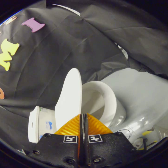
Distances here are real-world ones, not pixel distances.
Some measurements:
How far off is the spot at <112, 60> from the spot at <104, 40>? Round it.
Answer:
The estimated distance from the spot at <112, 60> to the spot at <104, 40> is 34 centimetres.
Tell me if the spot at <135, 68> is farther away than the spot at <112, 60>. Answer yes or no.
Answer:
No.
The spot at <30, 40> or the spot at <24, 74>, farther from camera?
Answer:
Measured from the camera, the farther of the spot at <30, 40> and the spot at <24, 74> is the spot at <24, 74>.
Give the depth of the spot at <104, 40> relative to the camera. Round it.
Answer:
The camera sees the spot at <104, 40> at a depth of 68 centimetres.
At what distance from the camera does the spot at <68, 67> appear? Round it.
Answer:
The depth of the spot at <68, 67> is 97 centimetres.
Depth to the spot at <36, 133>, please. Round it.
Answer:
The distance from the camera to the spot at <36, 133> comes out to 29 centimetres.
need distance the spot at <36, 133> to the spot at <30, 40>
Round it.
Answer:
The spot at <36, 133> and the spot at <30, 40> are 100 centimetres apart.
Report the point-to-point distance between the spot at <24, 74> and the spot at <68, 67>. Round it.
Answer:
distance from the spot at <24, 74> to the spot at <68, 67> is roughly 61 centimetres
